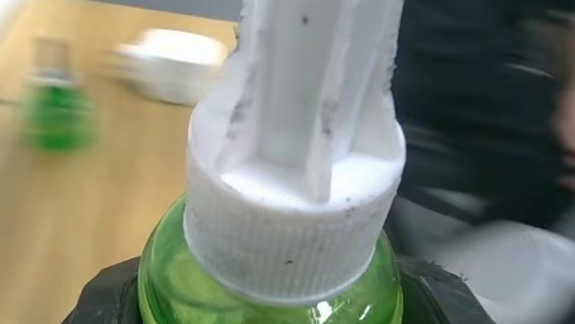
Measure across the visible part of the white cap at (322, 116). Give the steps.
Real size ≈ 2.4 cm
Edge pixels: (194, 111), (395, 119)
Size in the image = √((395 - 194)² + (119 - 111)²) = 201 px
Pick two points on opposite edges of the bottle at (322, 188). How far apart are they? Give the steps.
Real size ≈ 2.5 cm
Edge pixels: (187, 185), (396, 190)
Size in the image = √((396 - 187)² + (190 - 185)²) = 209 px
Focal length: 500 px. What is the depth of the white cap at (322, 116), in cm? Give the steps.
Depth = focal length · real size / size in the image = 500 · 2.4 / 201 = 6.0 cm
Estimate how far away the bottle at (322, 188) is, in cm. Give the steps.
Depth = focal length · real size / size in the image = 500 · 2.5 / 209 = 6.0 cm
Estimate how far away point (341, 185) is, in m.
0.056
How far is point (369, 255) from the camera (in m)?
0.064
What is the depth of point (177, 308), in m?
0.067
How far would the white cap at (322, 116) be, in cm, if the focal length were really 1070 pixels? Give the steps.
Depth = focal length · real size / size in the image = 1070 · 2.4 / 201 = 12.8 cm
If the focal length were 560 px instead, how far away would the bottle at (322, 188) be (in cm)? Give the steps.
Depth = focal length · real size / size in the image = 560 · 2.5 / 209 = 6.7 cm
